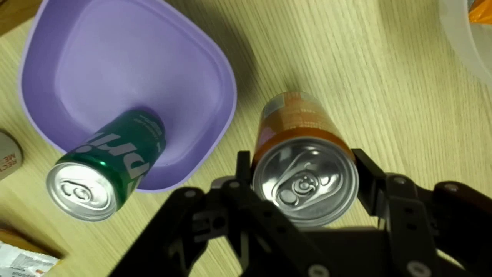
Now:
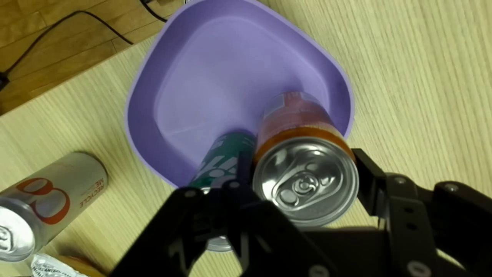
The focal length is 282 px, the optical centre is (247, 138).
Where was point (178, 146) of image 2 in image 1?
[85, 123]
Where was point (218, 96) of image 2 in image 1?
[118, 75]
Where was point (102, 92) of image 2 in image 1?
[5, 69]
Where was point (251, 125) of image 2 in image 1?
[155, 105]
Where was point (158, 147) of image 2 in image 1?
[64, 124]
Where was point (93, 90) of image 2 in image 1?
out of view
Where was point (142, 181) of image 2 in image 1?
[56, 157]
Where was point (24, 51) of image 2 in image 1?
out of view
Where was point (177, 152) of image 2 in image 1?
[84, 129]
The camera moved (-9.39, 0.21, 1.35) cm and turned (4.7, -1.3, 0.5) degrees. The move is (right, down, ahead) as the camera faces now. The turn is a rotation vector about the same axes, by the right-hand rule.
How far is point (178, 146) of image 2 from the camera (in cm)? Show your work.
Same point in image 1: (85, 123)
Lens distortion: small
With the camera's turn undone = (85, 123) rotated by (-4.7, 1.3, -0.5) degrees = (94, 148)
Parallax in x = 94 − 178 = -84 px
Pixels from centre = 94 − 247 = -153 px
Depth = (focal length × move right − pixels from centre × move ahead) ÷ parallax = (282 × (-9.39) − (-153) × 1.35) ÷ (-84) = (-2647.98 − (-206.55)) ÷ (-84) = -2441.43 ÷ (-84) = 29.1 cm
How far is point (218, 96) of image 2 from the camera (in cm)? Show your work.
Same point in image 1: (118, 75)
Lens distortion: small
With the camera's turn undone = (118, 75) rotated by (-4.7, 1.3, -0.5) degrees = (127, 100)
Parallax in x = 127 − 218 = -91 px
Pixels from centre = 127 − 247 = -120 px
Depth = (focal length × move right − pixels from centre × move ahead) ÷ parallax = (282 × (-9.39) − (-120) × 1.35) ÷ (-91) = (-2647.98 − (-162)) ÷ (-91) = -2485.98 ÷ (-91) = 27.3 cm
